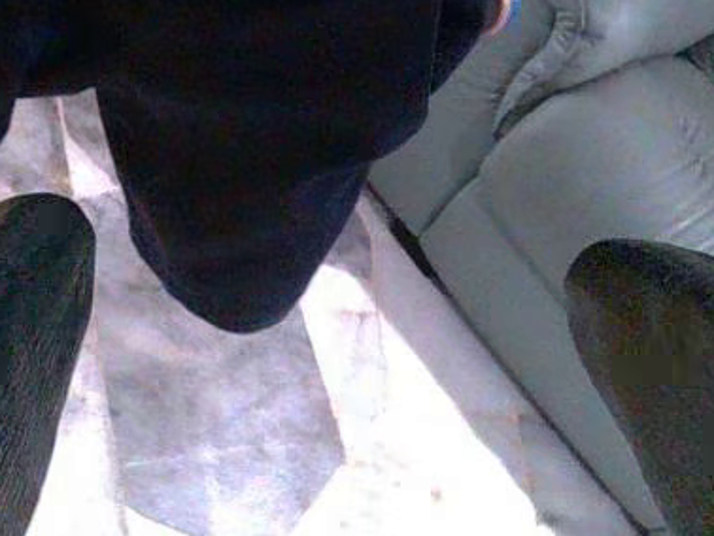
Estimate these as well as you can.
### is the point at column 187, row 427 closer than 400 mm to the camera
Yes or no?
No.

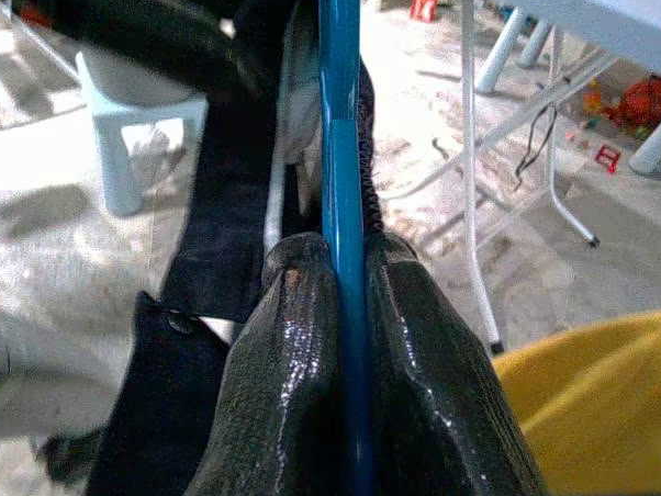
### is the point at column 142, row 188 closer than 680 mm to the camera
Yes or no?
No.

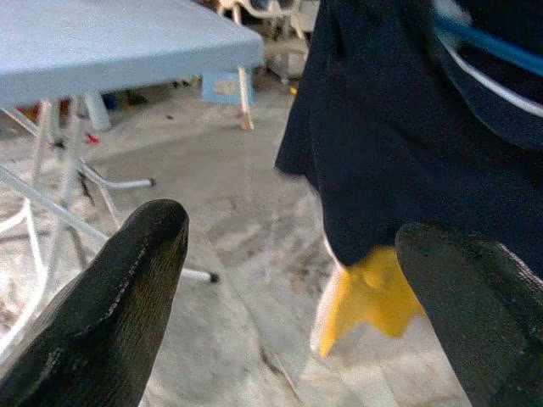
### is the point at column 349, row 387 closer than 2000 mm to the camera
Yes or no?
Yes.

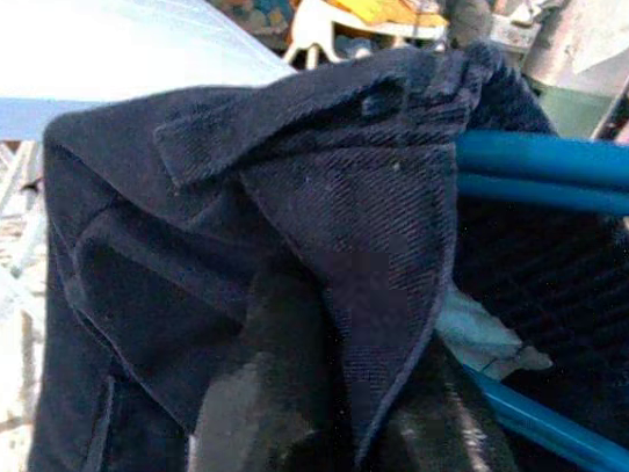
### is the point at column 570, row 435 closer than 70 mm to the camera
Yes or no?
No.

